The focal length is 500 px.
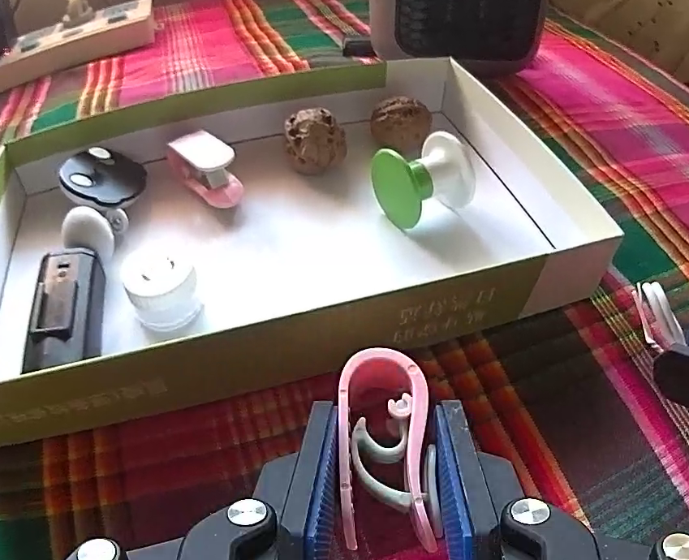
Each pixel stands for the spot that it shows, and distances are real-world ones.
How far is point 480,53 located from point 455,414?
257 mm

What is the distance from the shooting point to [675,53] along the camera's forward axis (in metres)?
0.553

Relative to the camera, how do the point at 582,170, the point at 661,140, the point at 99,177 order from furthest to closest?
the point at 661,140
the point at 582,170
the point at 99,177

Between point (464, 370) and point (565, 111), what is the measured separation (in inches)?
8.26

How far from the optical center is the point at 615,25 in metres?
0.574

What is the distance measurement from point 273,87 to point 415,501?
196mm

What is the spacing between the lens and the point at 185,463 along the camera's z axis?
138 millimetres

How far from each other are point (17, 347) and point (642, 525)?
0.226 m

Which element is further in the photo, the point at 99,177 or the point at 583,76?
the point at 583,76

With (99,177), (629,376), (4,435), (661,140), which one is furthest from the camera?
(661,140)

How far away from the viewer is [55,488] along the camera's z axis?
12.9cm

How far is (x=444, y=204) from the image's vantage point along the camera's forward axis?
20.8 cm

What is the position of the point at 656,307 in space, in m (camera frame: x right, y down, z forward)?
(0.098, 0.008, 0.135)

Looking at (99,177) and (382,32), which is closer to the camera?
(99,177)

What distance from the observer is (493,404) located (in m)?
0.152

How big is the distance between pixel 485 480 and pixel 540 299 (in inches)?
3.73

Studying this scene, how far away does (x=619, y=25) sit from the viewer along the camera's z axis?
57.5cm

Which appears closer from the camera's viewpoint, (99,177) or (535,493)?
(535,493)

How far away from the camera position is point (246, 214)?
209mm

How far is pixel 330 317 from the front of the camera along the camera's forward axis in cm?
13.5

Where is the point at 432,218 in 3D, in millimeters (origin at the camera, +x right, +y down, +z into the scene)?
(37, -26, 208)

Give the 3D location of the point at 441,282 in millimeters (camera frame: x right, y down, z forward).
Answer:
(27, 1, 139)

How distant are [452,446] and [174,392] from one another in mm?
84
